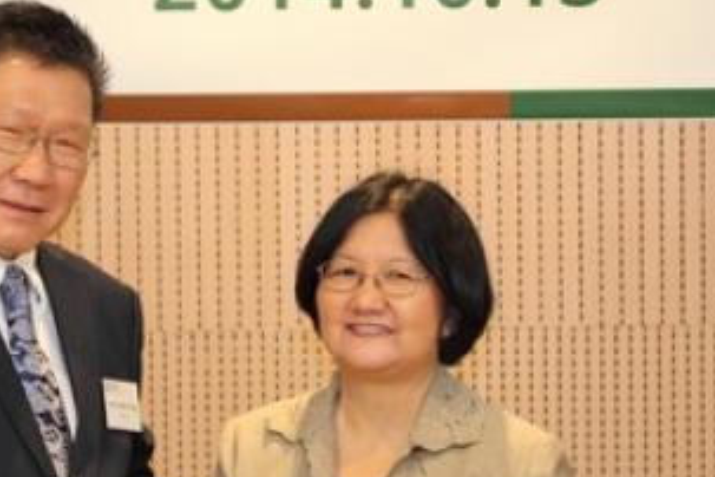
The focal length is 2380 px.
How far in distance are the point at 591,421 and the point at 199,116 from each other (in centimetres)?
117

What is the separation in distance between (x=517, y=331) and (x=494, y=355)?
8 centimetres

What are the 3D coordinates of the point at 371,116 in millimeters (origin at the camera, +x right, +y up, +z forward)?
(32, 282, 5587)

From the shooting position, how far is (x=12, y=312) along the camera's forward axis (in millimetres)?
3877

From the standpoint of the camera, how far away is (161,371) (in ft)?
18.6

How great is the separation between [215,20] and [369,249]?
150cm

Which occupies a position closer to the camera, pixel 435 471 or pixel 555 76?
pixel 435 471

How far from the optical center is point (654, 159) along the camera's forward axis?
5.63m

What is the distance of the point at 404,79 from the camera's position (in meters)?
5.57

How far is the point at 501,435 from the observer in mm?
4173

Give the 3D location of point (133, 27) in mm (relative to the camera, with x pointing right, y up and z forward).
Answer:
(-519, 489, 5523)

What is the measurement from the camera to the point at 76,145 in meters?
3.87

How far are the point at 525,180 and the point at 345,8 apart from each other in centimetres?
58

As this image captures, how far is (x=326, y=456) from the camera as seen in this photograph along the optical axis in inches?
164

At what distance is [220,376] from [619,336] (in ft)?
3.10

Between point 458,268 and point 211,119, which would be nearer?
point 458,268

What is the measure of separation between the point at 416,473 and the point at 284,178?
163 centimetres

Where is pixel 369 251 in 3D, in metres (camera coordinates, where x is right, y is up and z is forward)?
(0.02, -0.02, 4.17)

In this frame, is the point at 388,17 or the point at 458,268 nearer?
the point at 458,268

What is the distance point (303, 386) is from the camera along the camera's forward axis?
570cm

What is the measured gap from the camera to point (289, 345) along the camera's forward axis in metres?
5.68
